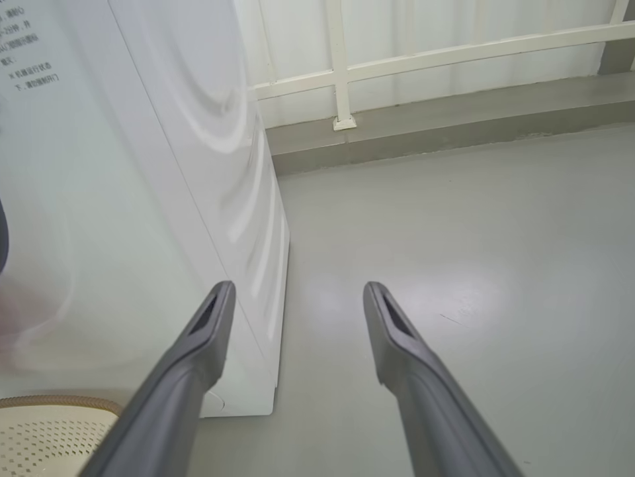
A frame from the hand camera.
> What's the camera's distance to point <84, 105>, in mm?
Its depth is about 189 mm.
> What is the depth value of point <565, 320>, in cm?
Around 54.9 cm.
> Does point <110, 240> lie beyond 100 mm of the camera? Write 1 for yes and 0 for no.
1
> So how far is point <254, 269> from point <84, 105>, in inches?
Looks like 12.1 in.
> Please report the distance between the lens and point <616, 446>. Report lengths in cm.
Somewhere near 39.4 cm.
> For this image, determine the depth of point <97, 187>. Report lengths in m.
Depth: 0.221 m.
